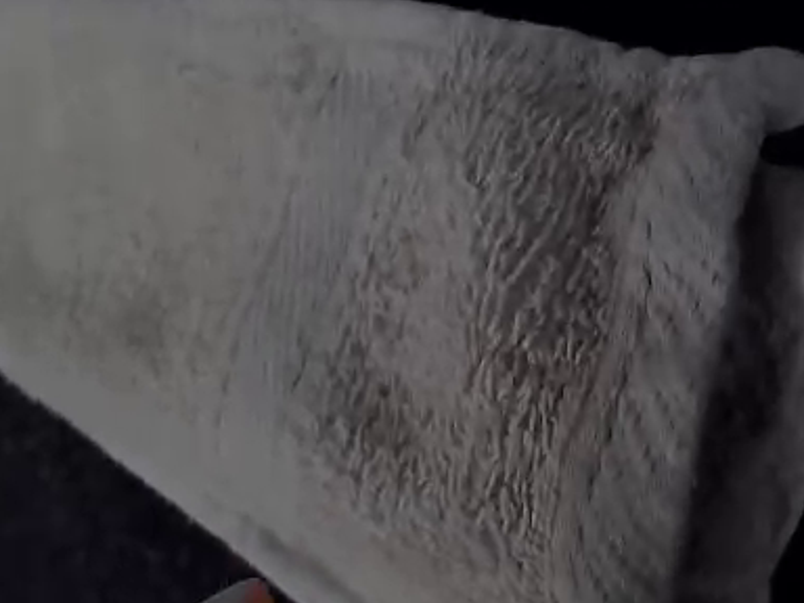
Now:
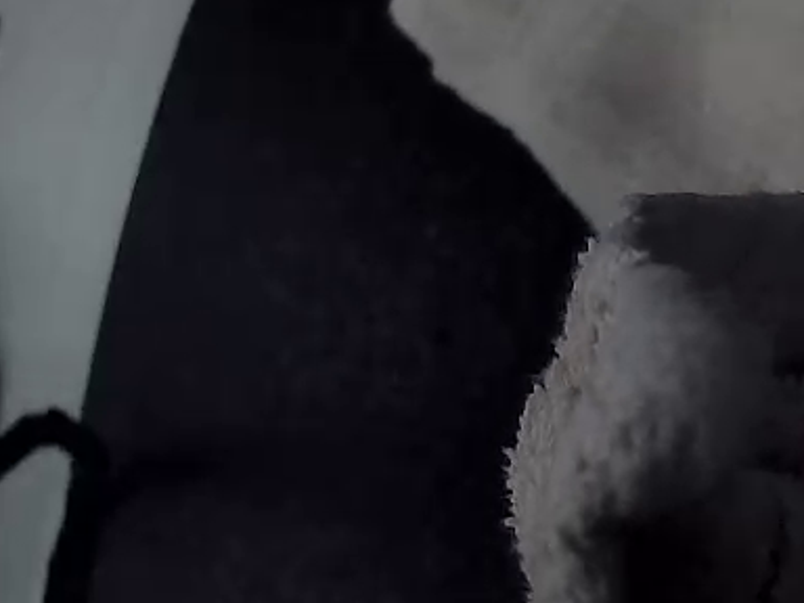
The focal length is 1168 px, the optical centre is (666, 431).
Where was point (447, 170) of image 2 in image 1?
out of view
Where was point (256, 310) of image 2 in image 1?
out of view
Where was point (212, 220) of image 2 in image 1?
out of view
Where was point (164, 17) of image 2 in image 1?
out of view
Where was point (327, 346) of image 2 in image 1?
out of view
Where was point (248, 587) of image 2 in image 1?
out of view
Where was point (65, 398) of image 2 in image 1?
out of view
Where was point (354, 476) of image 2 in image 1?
out of view
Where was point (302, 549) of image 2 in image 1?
out of view
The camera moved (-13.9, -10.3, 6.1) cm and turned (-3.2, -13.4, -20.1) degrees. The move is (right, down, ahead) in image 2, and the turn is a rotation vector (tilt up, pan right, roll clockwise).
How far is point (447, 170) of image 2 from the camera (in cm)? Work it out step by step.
In image 1: out of view, so can't triangulate
Depth by eye ≈ 34.2 cm
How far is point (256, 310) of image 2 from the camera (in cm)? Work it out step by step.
In image 1: out of view, so can't triangulate
Depth by eye ≈ 41.7 cm
